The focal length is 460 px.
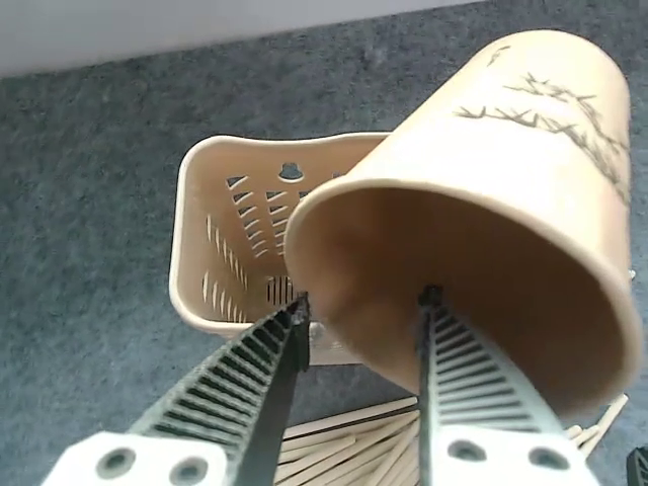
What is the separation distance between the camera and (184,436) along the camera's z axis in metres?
0.084

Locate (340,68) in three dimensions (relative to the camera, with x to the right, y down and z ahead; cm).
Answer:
(1.5, -14.6, 38.8)

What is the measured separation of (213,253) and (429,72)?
27.1 centimetres

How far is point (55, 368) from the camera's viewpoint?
0.298 metres

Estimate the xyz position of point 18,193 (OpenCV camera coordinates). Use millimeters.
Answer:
(-227, -36, 343)

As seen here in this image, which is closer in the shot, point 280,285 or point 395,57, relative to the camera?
point 280,285

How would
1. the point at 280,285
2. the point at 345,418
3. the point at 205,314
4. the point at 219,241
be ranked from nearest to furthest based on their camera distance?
1. the point at 205,314
2. the point at 219,241
3. the point at 345,418
4. the point at 280,285

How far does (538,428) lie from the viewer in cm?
8.1

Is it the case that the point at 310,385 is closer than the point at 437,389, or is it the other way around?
the point at 437,389

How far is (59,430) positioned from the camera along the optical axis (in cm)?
28.4

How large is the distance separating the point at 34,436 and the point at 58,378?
36 mm

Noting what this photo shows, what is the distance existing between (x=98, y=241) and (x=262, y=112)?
0.159 meters

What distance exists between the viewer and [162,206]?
1.117 ft

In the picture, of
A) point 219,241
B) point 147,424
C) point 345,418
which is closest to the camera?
point 147,424

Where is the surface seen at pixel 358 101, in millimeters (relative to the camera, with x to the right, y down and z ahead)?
(29, -115, 375)

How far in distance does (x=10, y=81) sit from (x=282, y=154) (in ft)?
1.057

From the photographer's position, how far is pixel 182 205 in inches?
6.60

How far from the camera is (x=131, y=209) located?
0.340m

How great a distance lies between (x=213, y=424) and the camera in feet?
0.286

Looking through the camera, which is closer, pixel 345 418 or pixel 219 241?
pixel 219 241

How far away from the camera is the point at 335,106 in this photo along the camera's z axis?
1.226 feet

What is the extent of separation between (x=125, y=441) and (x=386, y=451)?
22.8 centimetres

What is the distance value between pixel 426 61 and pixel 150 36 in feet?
0.757
